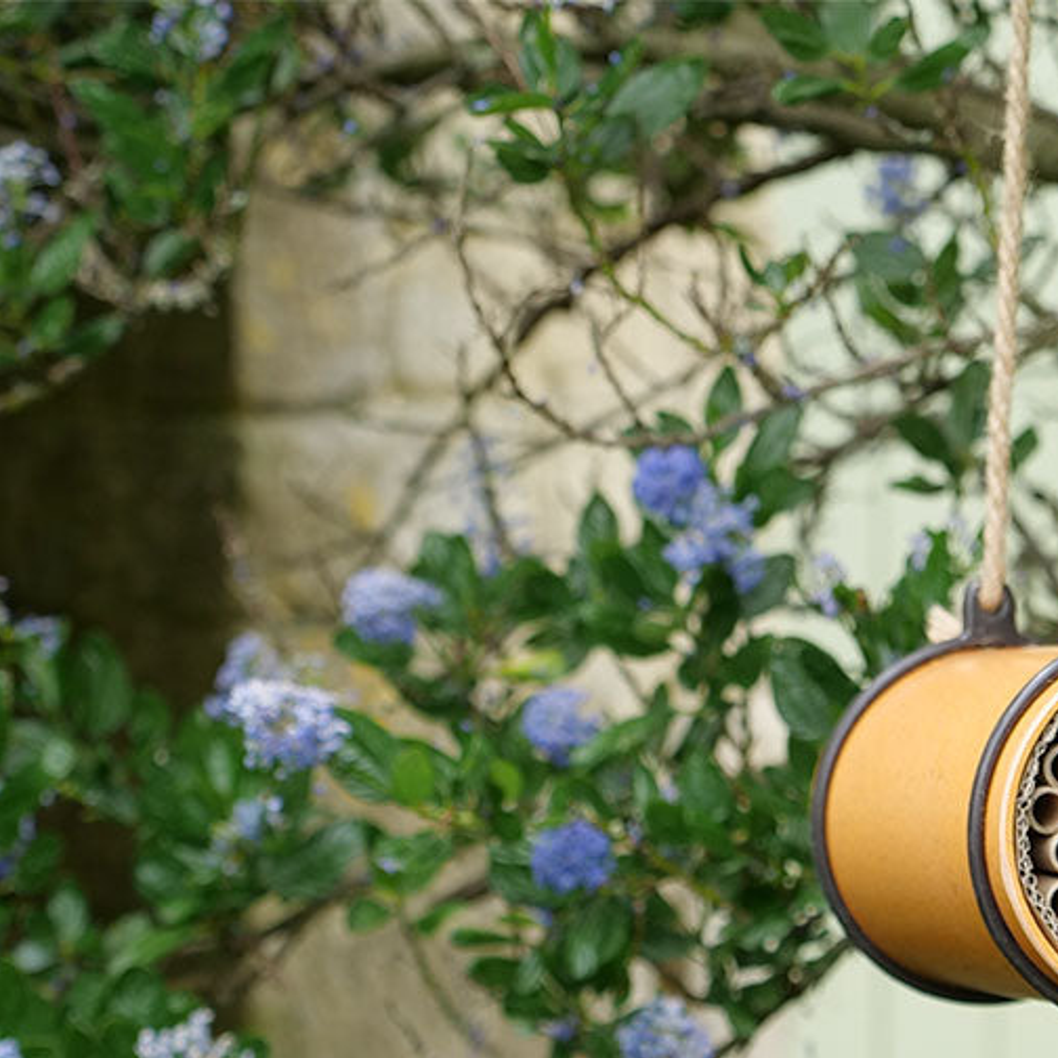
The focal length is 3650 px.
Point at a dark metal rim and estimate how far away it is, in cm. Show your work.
Location: (832, 754)
Endpoints: (880, 968), (966, 586)
Apparent size = √((966 - 880)² + (968 - 586)²) = 392 px
Actual size ≈ 10.2 cm
Distance = focal length · actual size / apparent size = 3650 · 10.2 / 392 = 95.0 cm
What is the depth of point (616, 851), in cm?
110.8
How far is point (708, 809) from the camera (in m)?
1.09
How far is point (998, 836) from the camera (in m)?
0.87
